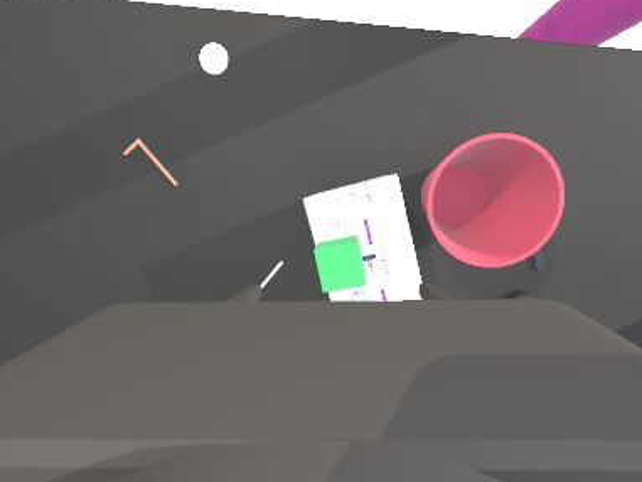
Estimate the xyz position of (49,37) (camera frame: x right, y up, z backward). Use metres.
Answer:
(-0.242, 0.183, -0.329)

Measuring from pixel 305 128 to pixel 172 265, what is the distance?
7.33 inches

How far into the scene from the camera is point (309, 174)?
32.6 centimetres

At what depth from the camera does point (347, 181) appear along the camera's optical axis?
12.74 inches

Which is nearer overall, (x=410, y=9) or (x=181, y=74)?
(x=181, y=74)

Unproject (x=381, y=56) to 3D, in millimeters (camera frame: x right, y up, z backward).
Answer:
(53, 159, -302)

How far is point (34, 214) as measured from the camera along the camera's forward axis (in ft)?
1.186

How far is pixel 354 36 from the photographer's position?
0.990 ft

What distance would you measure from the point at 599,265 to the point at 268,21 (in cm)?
36.7

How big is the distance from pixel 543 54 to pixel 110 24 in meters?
0.375

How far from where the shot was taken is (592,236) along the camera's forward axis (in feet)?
1.015

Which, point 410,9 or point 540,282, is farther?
point 410,9

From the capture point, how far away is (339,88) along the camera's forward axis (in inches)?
12.22

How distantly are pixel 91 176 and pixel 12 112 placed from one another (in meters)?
0.091

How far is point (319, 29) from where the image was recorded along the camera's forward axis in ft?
0.997

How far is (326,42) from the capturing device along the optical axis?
305 millimetres
